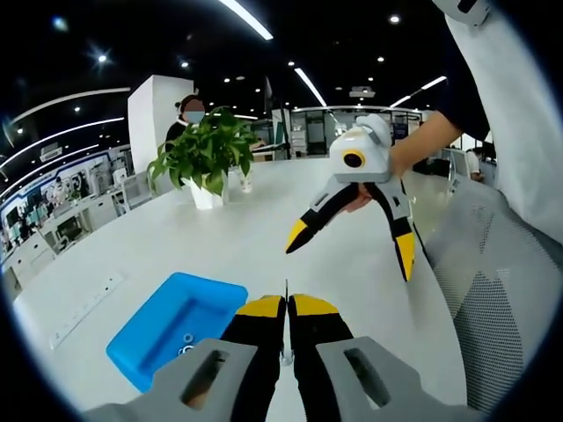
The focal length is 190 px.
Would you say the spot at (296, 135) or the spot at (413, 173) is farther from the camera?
The spot at (296, 135)
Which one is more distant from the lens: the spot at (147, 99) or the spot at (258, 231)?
The spot at (147, 99)
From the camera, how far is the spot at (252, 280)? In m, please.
0.278 meters
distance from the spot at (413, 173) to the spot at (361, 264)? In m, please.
5.352 meters
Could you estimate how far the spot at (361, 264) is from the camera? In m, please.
0.284 meters
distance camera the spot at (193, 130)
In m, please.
0.537 meters
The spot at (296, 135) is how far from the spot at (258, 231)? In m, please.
5.341 meters
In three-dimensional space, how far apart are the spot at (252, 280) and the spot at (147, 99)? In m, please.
3.478 meters
